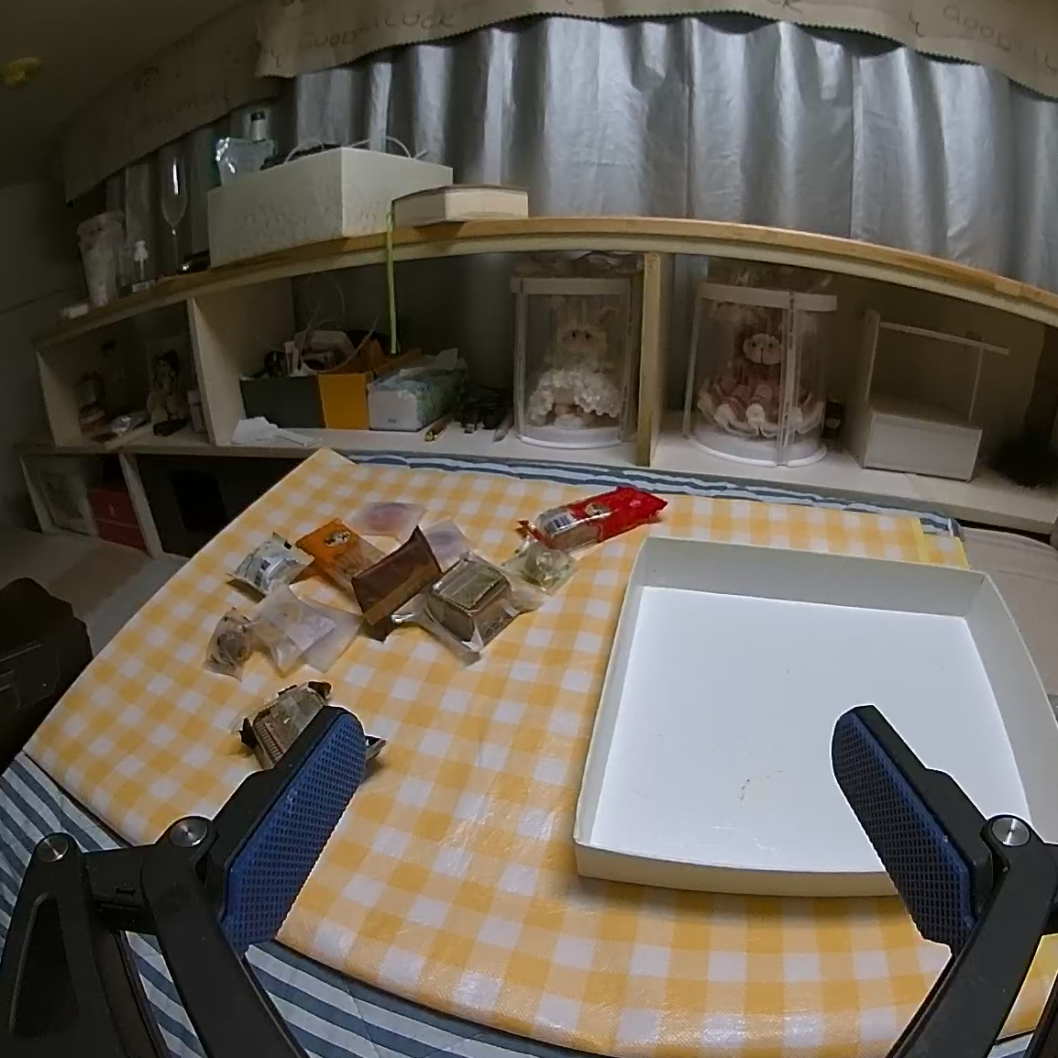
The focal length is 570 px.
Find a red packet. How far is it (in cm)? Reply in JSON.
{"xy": [594, 519], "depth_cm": 51.1}
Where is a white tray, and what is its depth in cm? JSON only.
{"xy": [742, 651], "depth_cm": 41.1}
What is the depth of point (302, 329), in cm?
88.0
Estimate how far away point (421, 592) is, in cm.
41.9
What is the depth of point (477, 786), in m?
0.315
